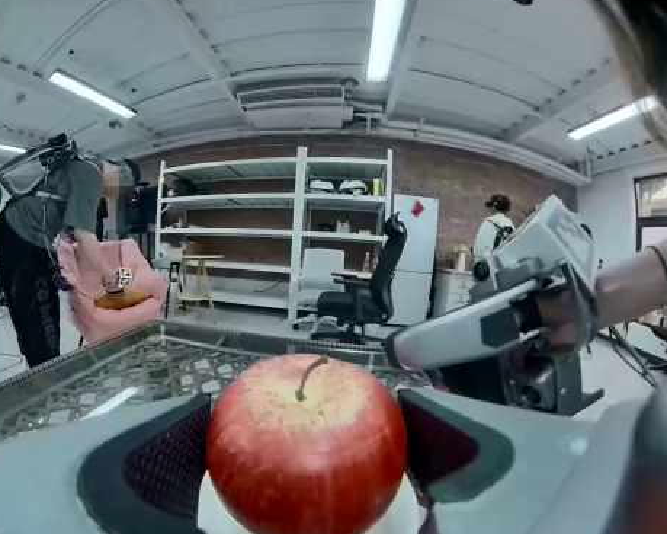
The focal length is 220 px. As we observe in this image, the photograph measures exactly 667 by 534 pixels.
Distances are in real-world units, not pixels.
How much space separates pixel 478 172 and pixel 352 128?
6.645ft

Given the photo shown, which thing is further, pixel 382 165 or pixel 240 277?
pixel 240 277

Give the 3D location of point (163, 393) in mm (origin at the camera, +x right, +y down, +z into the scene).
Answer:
(-190, 142, 180)

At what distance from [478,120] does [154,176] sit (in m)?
5.39

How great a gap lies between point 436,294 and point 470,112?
8.635ft

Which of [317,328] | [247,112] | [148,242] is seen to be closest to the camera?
[317,328]

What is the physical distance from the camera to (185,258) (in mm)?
2146

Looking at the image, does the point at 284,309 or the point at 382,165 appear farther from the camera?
the point at 284,309

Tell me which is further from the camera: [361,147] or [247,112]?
[361,147]

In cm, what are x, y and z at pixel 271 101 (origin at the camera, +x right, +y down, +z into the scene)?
(-70.3, -204.4, 229.6)

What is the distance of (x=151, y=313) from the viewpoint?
3.475 ft

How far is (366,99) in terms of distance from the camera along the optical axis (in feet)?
8.59

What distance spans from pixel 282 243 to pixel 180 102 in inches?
103.73

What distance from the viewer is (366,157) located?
3.04m

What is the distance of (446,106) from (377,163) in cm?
152.1

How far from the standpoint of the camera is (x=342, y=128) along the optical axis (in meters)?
2.89

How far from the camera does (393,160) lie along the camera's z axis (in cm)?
304.1

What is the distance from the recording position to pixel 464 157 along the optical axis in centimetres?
303.2

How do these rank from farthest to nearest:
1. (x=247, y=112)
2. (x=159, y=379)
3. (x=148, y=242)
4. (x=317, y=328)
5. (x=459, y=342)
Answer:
(x=148, y=242) → (x=247, y=112) → (x=317, y=328) → (x=159, y=379) → (x=459, y=342)

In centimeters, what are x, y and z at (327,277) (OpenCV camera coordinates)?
(-6.2, 11.0, 240.2)

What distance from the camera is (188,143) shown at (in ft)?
9.79

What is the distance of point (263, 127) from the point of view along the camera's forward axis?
285.9 cm

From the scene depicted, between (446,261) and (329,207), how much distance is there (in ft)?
6.13
